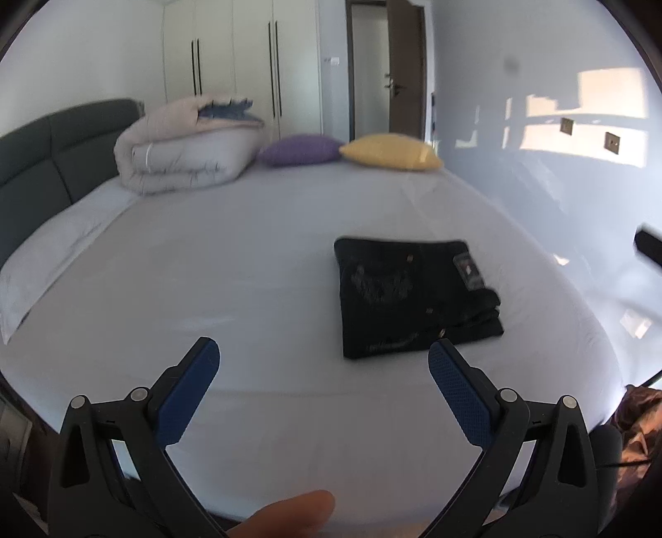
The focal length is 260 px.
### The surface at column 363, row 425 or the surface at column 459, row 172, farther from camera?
the surface at column 459, row 172

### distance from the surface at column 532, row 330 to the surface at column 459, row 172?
2367 mm

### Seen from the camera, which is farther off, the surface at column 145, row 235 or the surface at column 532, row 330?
the surface at column 145, row 235

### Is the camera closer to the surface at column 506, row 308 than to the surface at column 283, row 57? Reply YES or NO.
YES

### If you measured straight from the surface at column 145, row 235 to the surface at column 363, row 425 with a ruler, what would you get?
803 mm

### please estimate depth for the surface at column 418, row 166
943 mm

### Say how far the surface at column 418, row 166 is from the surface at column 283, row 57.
1914 mm

